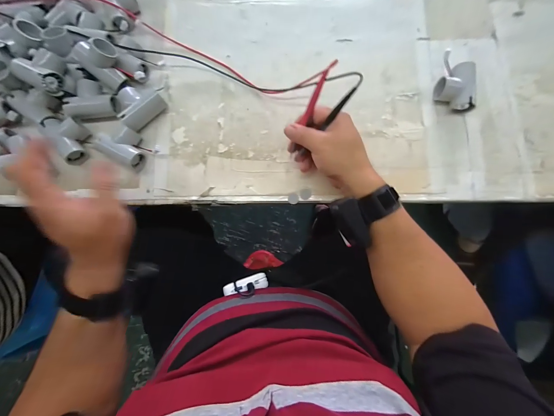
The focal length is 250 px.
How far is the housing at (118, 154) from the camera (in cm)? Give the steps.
Opposite edges: (93, 139), (143, 163)
Physical span ≈ 8.9 cm
Span in pixels = √((143 - 93)² + (163 - 139)²) = 55 px
Depth = focal length · physical span / span in pixels = 250 · 8.9 / 55 = 40.5 cm
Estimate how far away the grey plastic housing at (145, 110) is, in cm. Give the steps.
Opposite edges: (123, 124), (160, 94)
Physical span ≈ 7.9 cm
Span in pixels = √((160 - 123)² + (124 - 94)²) = 48 px
Depth = focal length · physical span / span in pixels = 250 · 7.9 / 48 = 41.1 cm
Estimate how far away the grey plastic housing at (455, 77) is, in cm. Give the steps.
Opposite edges: (451, 49), (451, 109)
Physical span ≈ 9.8 cm
Span in pixels = 109 - 49 = 60 px
Depth = focal length · physical span / span in pixels = 250 · 9.8 / 60 = 40.8 cm
